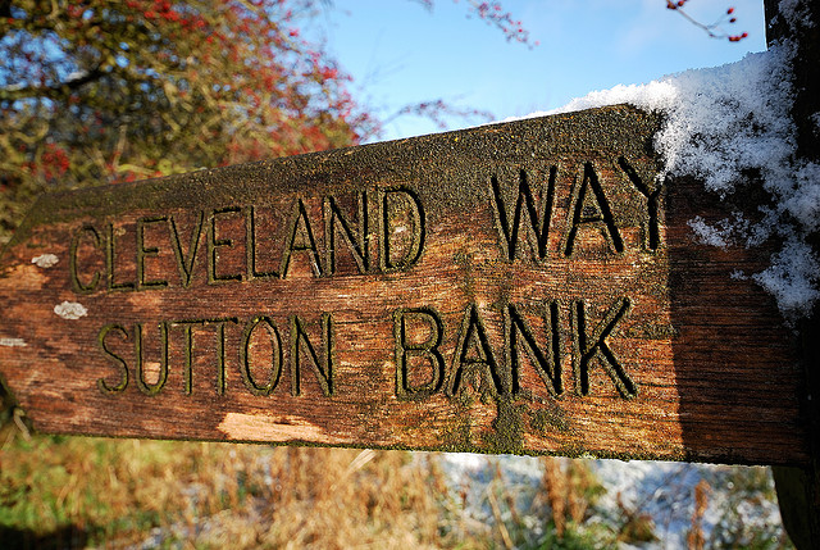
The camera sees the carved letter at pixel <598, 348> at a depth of 0.31 m.
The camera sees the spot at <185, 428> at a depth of 0.41 m.
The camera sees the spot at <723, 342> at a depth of 0.29 m.
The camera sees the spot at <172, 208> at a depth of 0.43 m.
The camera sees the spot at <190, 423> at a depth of 0.41 m.
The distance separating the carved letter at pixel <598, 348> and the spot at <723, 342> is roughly 0.06 m.
